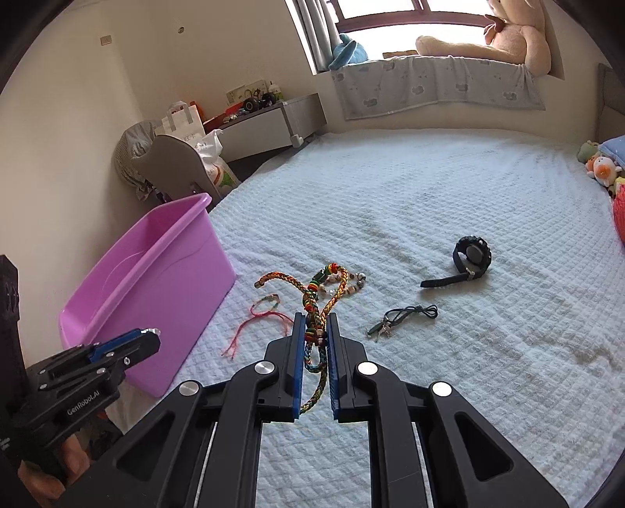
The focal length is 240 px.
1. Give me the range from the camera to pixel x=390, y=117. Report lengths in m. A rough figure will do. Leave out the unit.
1.04
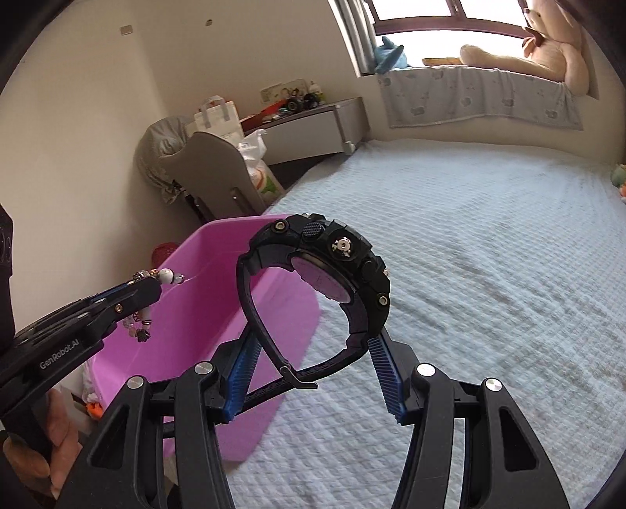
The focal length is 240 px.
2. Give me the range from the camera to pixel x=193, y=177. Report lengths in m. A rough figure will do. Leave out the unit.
0.86
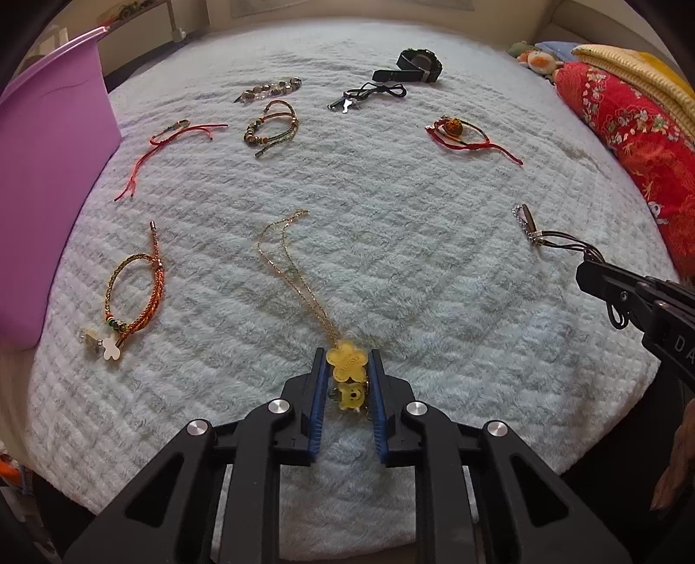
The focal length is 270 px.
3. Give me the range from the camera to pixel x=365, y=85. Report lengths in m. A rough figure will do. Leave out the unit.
0.26
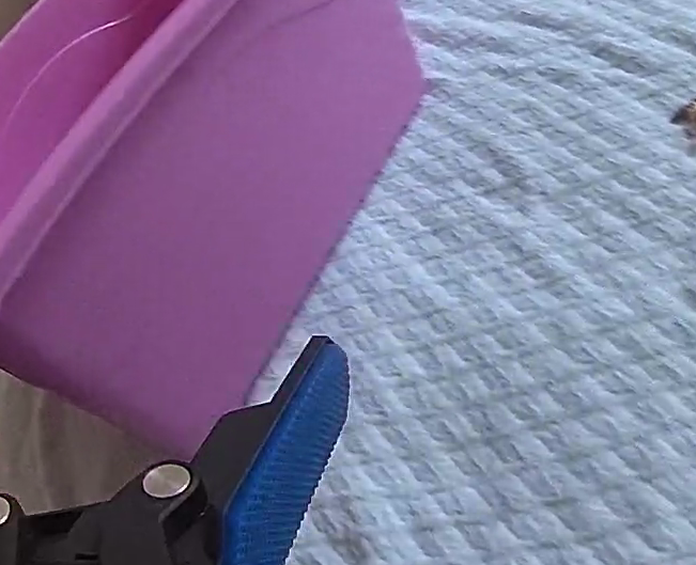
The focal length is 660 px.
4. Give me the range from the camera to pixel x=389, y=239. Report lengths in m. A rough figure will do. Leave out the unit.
0.39
